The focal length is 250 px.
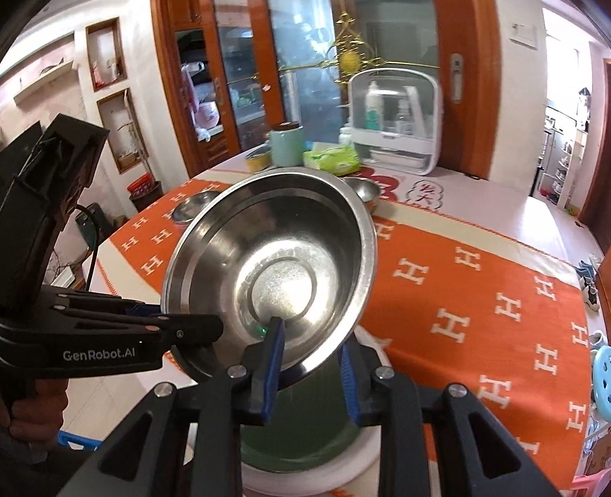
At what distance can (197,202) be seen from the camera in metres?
0.507

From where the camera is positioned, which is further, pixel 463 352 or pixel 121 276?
pixel 121 276

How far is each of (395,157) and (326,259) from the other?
576mm

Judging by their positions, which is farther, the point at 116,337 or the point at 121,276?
the point at 121,276

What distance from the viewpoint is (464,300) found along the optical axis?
29.8 centimetres

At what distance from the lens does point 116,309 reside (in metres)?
0.133

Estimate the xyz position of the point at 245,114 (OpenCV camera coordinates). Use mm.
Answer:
(-297, -663, 1065)

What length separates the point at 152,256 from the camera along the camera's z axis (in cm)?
47.1

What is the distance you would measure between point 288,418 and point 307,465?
5.2 centimetres

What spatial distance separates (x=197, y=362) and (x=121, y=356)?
2.80 inches

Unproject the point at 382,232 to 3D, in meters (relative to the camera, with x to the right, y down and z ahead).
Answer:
(0.141, -0.031, 0.438)

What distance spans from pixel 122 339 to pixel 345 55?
35.31 inches

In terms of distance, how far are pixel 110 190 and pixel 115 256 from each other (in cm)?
137.5

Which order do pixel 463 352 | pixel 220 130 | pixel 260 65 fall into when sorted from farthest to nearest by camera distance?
pixel 220 130, pixel 260 65, pixel 463 352

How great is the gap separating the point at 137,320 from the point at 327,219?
126 mm

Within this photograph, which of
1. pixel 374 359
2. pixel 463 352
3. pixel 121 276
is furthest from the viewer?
pixel 121 276

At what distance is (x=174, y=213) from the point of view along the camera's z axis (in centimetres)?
47.5

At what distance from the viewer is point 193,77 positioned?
62.30 inches

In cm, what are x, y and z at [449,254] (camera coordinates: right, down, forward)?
(24.5, 0.8, 37.1)

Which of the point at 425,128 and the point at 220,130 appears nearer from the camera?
the point at 425,128

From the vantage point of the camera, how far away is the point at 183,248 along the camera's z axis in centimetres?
17.7

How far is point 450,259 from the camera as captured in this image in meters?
0.362

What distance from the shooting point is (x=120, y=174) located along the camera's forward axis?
1.382 meters
